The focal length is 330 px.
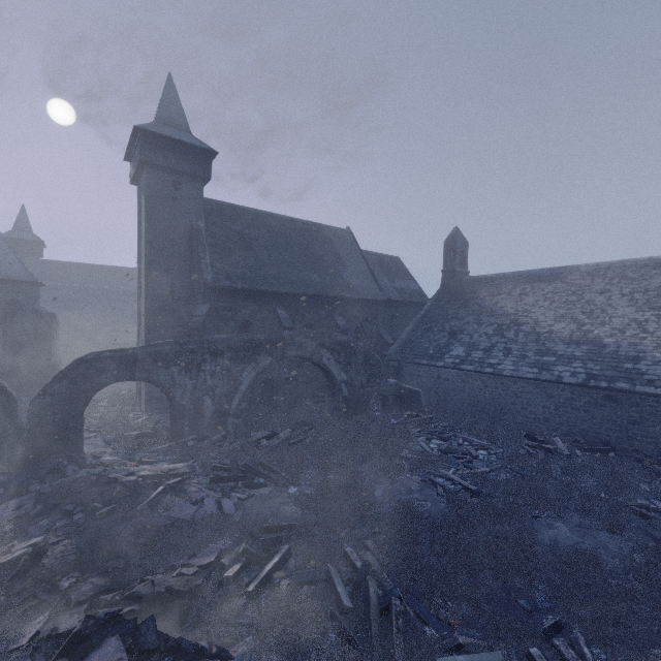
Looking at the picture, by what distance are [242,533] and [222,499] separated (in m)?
1.71

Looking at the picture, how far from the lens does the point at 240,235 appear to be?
2105cm

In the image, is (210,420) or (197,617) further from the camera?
(210,420)

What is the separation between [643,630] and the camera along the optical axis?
223 inches

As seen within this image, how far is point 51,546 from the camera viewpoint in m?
6.59

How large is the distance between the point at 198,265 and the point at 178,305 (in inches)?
106

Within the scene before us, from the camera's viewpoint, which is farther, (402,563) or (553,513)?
(553,513)

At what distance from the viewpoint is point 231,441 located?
13266 mm

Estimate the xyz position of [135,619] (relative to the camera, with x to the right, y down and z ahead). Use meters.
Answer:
(-2.94, 4.36, 4.99)

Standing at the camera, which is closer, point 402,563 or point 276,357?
point 402,563

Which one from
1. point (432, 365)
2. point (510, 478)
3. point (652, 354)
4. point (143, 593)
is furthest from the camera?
point (432, 365)

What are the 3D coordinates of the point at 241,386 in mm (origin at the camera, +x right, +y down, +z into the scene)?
(-3964, 2497, 14664)

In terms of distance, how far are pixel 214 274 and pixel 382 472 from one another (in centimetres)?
1316

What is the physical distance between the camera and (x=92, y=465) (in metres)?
11.3

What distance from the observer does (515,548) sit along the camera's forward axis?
7.15 m

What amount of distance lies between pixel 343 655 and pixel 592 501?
8.50 metres

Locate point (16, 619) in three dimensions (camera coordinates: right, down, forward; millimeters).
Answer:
(-5167, 4742, 5430)

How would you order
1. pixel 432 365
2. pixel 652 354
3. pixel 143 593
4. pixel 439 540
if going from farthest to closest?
pixel 432 365
pixel 652 354
pixel 439 540
pixel 143 593

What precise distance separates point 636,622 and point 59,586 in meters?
10.1

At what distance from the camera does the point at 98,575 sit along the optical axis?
6.20 metres

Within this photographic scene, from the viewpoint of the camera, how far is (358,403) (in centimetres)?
1809

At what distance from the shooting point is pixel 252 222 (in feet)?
73.9

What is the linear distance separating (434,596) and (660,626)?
12.4 ft
